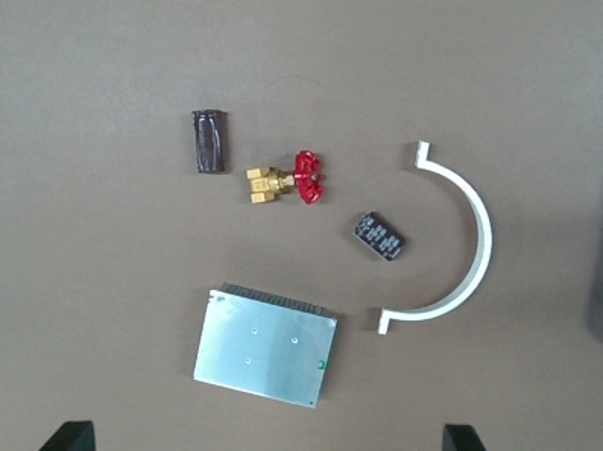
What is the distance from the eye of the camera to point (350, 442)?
64.1cm

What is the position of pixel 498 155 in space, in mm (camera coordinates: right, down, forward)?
(198, -70, 589)

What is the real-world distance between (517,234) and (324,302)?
0.210m

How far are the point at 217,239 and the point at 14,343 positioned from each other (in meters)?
0.260

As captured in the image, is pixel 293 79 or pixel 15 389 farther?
pixel 15 389

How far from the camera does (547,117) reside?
581 millimetres

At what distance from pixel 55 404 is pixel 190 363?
16.4 centimetres

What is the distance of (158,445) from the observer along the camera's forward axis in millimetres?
656

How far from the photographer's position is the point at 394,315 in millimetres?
597

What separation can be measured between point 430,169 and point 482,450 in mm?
461

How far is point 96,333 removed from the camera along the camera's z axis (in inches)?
25.27

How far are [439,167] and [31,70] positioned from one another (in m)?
0.426

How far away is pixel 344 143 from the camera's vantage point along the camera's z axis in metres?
0.597

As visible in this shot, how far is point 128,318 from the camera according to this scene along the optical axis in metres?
0.637

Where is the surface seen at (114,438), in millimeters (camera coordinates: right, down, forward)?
(-210, 239, 658)

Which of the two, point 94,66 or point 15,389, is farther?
point 15,389

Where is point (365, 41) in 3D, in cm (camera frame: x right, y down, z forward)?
(6.3, -18.1, 58.2)

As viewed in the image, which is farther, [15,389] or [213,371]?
[15,389]

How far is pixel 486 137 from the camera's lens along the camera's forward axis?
0.588 metres

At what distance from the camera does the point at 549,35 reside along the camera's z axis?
0.570 meters

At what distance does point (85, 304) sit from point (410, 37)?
44.0cm
